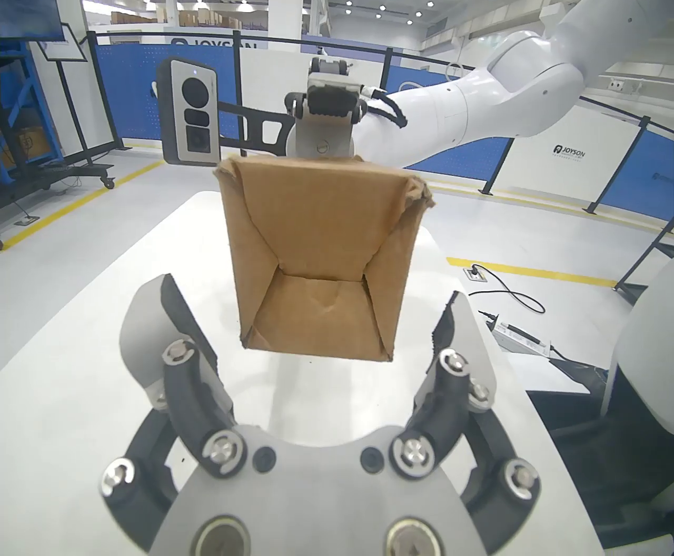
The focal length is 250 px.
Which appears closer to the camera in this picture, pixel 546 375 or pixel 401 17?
pixel 546 375

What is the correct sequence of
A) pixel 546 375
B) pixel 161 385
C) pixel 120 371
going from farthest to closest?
1. pixel 546 375
2. pixel 120 371
3. pixel 161 385

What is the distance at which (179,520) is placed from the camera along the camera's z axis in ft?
0.158

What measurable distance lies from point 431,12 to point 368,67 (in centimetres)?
378.5

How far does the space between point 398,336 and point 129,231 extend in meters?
1.806

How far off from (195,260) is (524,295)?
1771 millimetres

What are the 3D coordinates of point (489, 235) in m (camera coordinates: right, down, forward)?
(1.379, -0.386, 2.025)

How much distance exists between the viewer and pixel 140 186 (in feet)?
6.793

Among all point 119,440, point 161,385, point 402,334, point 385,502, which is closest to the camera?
point 385,502

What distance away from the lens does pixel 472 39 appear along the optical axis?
410.0 centimetres

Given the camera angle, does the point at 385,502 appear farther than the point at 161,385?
No

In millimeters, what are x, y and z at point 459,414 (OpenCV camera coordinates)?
(39, 37, 70)

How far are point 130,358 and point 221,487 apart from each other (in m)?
0.053

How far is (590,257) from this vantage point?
1.918 metres

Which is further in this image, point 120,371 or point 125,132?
point 125,132

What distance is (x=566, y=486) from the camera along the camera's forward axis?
0.724ft

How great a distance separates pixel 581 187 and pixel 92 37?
17.856ft

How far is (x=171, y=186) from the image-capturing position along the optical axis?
212.9cm

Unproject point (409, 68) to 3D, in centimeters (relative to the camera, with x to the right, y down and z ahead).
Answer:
(80.2, -196.1, 220.7)

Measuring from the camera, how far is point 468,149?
103.43 inches

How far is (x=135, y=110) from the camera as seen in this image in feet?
8.510

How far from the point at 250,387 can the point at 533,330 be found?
151.9 centimetres

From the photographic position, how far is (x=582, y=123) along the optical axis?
7.487 feet
